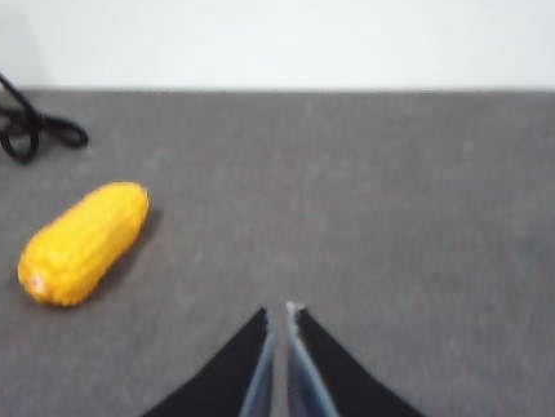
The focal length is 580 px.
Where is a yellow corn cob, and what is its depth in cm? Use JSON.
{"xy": [66, 258], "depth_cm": 34.1}
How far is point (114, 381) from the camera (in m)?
0.30
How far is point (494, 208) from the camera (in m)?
0.47
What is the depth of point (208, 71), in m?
0.75
